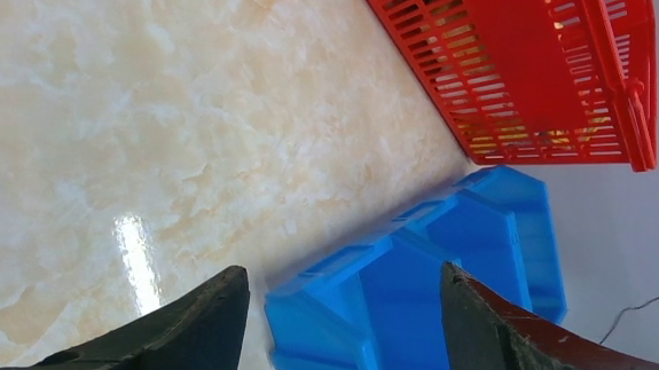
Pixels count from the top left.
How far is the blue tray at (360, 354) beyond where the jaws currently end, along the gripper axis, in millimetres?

47

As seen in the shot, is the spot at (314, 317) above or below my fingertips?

below

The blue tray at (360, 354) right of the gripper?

yes

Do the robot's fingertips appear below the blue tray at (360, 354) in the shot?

no

